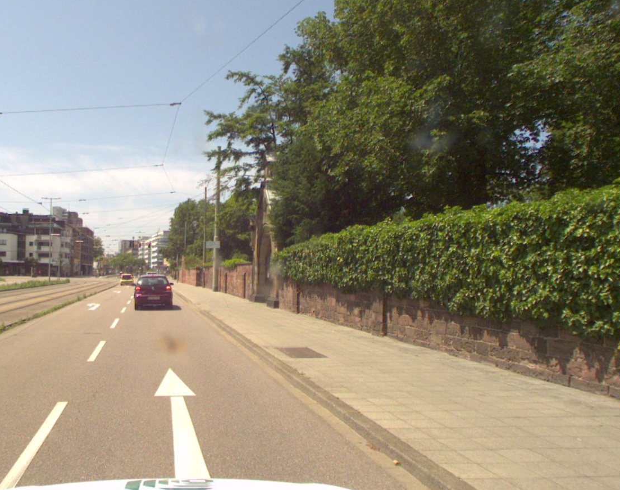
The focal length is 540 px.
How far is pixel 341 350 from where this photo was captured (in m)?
10.1

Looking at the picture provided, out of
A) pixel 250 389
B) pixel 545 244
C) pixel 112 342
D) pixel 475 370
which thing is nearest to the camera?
pixel 250 389

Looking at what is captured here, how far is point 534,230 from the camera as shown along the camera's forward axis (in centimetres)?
783

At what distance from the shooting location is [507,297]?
8563 millimetres

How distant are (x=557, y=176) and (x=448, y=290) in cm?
2796

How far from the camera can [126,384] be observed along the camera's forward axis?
697 centimetres

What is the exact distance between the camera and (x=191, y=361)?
29.4ft

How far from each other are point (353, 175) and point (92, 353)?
12.7 m

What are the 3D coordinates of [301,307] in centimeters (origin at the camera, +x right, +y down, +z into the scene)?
(-41, 210, 1892)

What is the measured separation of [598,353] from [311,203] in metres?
12.6

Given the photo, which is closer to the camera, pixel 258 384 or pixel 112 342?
pixel 258 384

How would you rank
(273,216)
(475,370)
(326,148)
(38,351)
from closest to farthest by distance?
(475,370), (38,351), (326,148), (273,216)

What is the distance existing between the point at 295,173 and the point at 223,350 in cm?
1038

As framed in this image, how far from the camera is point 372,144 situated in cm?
1678

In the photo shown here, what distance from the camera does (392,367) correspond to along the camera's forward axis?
847cm

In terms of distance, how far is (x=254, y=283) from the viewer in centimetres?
2650

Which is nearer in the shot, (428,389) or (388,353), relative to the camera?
(428,389)

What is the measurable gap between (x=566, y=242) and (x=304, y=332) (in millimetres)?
6615

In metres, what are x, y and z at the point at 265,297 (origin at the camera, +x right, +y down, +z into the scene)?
(-2.24, 2.45, 25.86)

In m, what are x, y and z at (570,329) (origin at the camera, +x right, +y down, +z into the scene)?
(2.99, 1.03, 7.67)

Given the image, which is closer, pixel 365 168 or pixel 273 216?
pixel 365 168

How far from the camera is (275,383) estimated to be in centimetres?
749

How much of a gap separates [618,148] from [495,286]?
9.17 meters
